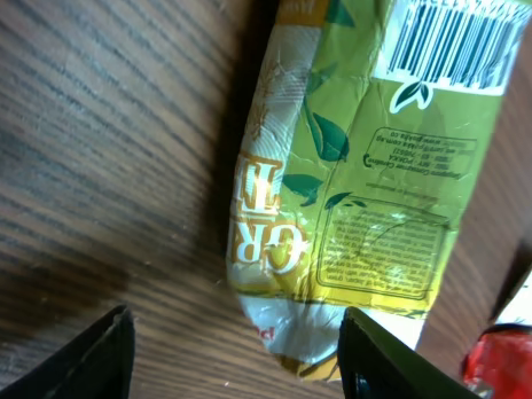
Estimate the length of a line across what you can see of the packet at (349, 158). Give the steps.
Physical size ≈ 6.5 cm
Edges: (248, 124), (469, 198)
Size in pixels = √((469 − 248)² + (198 − 124)²) = 233 px
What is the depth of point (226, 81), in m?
0.111
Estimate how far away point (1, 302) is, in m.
0.090
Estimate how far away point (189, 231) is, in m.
0.116
